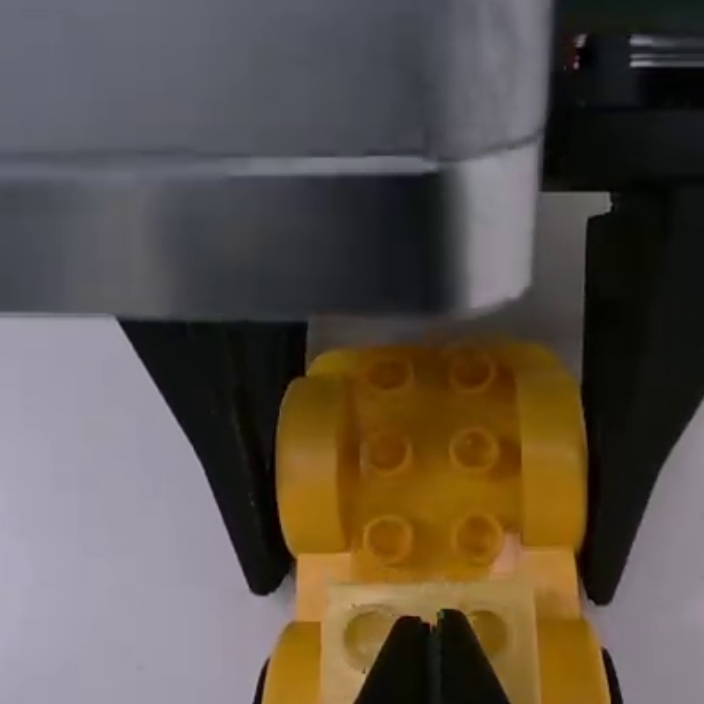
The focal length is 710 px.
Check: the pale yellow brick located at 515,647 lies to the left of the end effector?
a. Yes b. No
b
